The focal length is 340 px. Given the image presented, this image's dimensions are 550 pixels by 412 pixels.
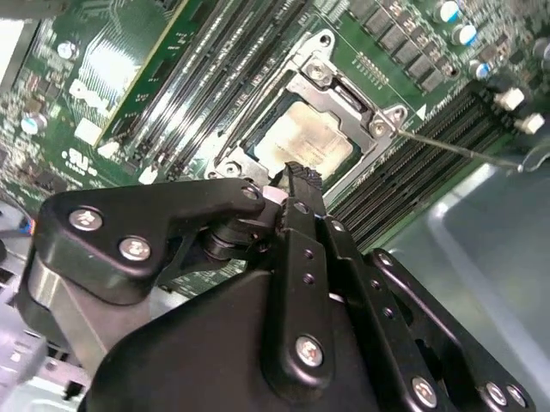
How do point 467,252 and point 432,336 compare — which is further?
point 467,252

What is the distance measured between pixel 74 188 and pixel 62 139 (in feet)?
0.102

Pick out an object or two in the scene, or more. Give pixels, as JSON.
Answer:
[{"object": "thin wire locking lever", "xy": [457, 150]}]

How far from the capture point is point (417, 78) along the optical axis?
0.169m

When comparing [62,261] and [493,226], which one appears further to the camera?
[493,226]

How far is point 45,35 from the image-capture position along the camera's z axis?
159 mm

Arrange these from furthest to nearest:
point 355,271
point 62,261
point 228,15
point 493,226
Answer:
point 493,226 → point 228,15 → point 355,271 → point 62,261

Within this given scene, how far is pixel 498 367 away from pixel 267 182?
0.447 ft

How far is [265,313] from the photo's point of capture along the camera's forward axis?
0.243 ft

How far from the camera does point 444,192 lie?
21.0 cm

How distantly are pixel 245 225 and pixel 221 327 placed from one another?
49mm

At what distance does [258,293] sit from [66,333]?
3.9cm

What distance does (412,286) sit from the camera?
110 millimetres

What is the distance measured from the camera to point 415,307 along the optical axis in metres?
0.103

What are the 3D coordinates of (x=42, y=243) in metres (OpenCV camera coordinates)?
(-0.044, 0.007, 0.064)

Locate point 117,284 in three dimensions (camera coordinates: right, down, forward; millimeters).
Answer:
(-29, 15, 64)

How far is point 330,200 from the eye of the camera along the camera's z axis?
0.680 feet

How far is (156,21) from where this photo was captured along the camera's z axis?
15.8cm
